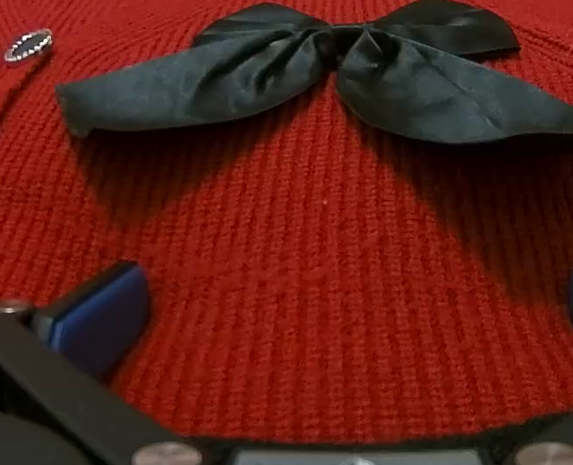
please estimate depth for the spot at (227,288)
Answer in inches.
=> 5.4 inches.
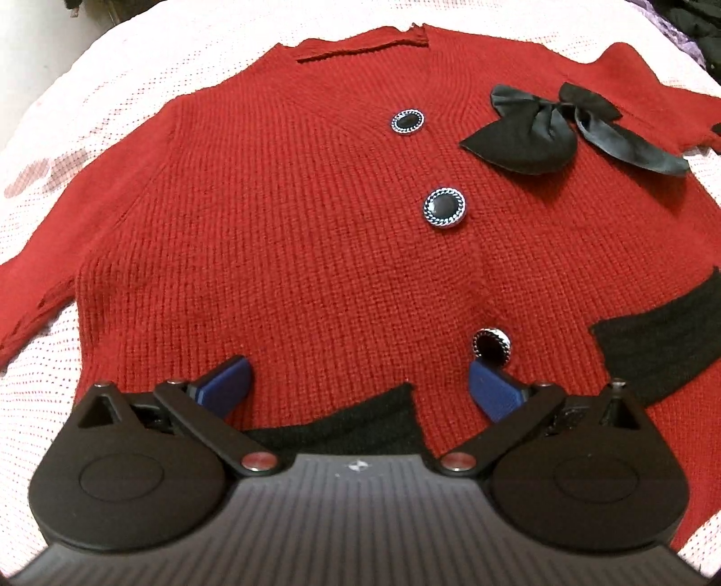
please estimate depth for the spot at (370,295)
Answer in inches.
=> 5.8 inches.
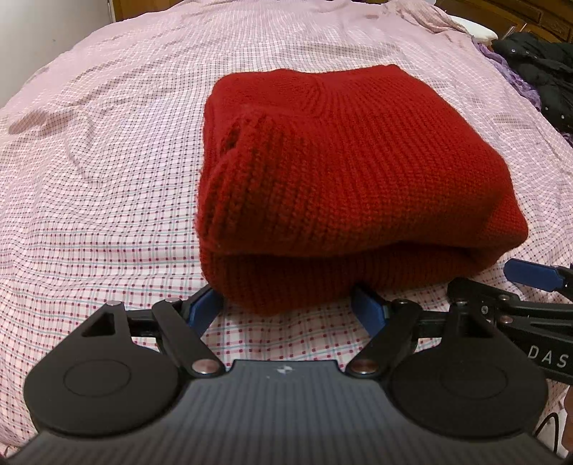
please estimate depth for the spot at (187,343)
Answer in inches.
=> 2.8 inches.
